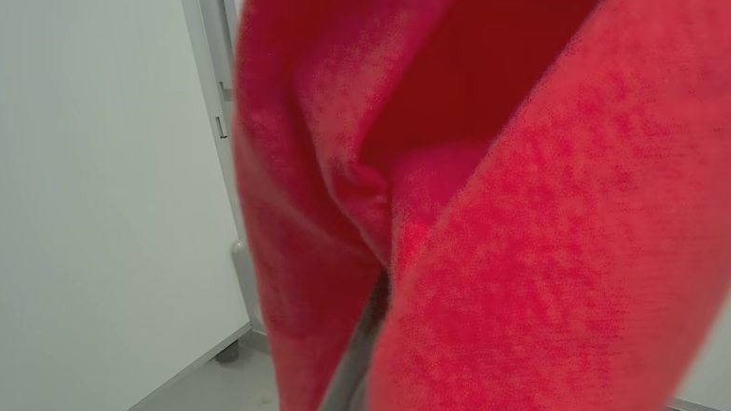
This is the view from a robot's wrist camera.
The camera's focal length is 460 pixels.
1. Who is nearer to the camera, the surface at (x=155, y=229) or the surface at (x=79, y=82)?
the surface at (x=79, y=82)
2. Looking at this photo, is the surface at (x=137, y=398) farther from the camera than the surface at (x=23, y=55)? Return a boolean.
true
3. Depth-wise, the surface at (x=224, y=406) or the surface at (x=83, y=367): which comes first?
the surface at (x=83, y=367)
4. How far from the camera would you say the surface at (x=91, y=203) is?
24.1 in
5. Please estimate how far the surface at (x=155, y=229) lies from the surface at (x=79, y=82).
8.5 in
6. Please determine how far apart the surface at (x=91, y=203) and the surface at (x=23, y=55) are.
7.3 in
